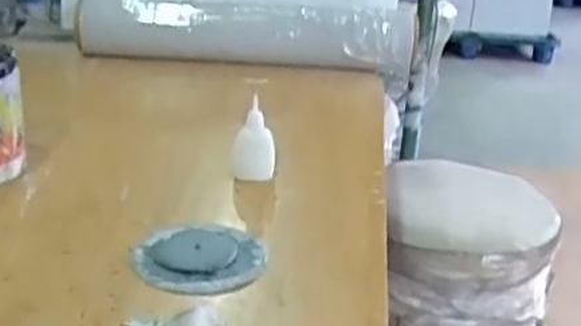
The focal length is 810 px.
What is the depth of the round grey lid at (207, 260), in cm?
71.6
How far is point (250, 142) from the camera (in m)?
0.845
